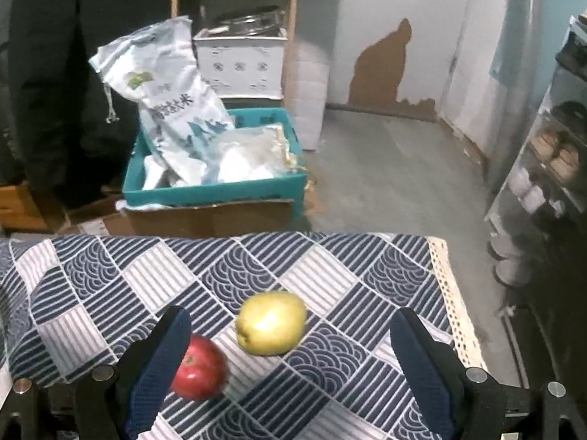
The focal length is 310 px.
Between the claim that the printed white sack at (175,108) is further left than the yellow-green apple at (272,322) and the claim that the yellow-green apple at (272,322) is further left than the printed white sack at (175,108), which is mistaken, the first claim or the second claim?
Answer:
the second claim
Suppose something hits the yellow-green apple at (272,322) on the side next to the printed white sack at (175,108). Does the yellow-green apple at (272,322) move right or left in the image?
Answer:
right
